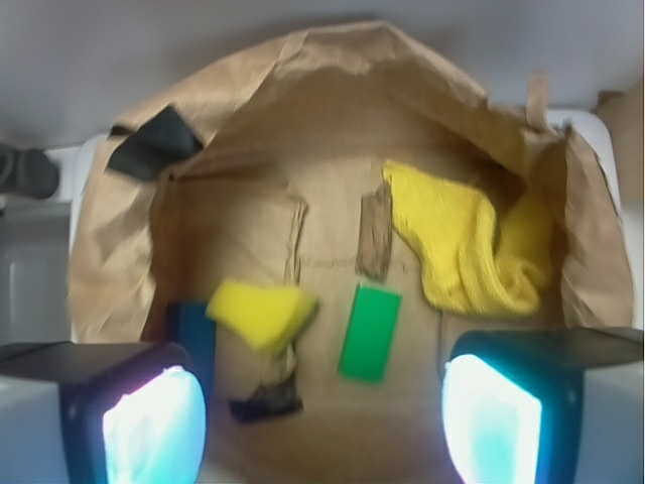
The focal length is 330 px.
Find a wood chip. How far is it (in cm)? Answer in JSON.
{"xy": [375, 231], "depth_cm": 22.2}
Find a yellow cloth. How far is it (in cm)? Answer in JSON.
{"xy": [459, 247], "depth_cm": 20.9}
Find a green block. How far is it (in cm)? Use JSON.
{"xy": [369, 332], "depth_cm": 22.1}
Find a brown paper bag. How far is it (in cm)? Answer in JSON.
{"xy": [111, 252], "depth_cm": 13.8}
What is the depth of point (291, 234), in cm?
23.4
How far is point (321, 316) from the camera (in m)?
0.233
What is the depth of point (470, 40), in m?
0.171
